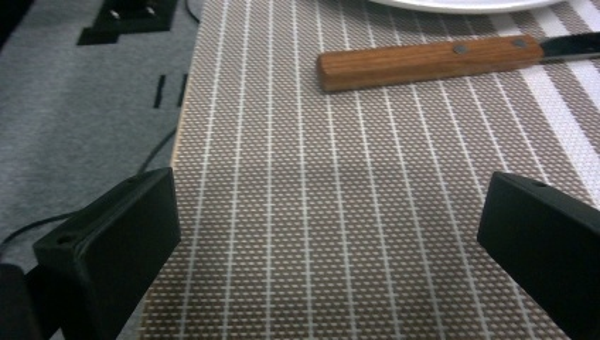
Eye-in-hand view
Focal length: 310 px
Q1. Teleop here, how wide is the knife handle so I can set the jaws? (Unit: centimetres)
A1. 1.4 centimetres

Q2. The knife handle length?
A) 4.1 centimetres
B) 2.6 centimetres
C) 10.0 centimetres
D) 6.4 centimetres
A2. C) 10.0 centimetres

